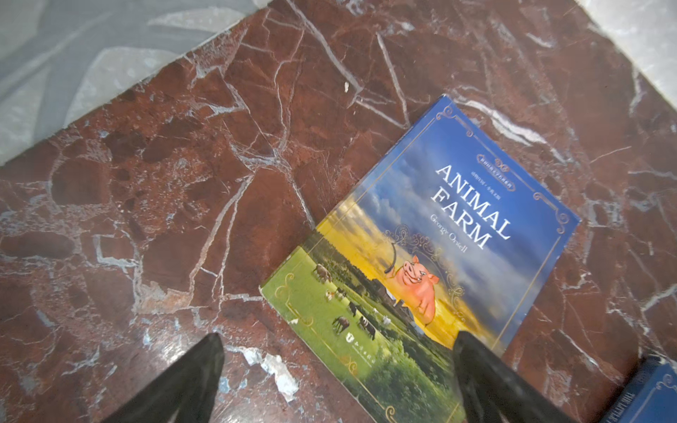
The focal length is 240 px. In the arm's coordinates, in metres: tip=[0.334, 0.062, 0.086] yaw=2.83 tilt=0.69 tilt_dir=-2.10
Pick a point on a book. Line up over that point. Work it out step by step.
Book: pixel (428, 259)
Going straight down, the gripper lands at: (320, 310)
Error right in the image ≈ 0.081 m
Error up in the image ≈ 0.031 m
Image right, in the arm's axes = (cos(yaw), sin(yaw)) = (cos(2.83), sin(2.83)) = (-0.952, 0.307)
Image up, in the arm's axes = (-sin(yaw), cos(yaw)) = (-0.307, -0.952)
Move = error right × image right + error up × image up = 0.081 × (-0.952, 0.307) + 0.031 × (-0.307, -0.952) = (-0.087, -0.005) m
Goal = tip + move = (0.334, 0.062) + (-0.087, -0.005) = (0.247, 0.057) m
Length of the move = √((-0.087)² + (-0.005)²) = 0.087 m
Lined up before the move (within 0.02 m)? 0.087 ≥ 0.02, so no
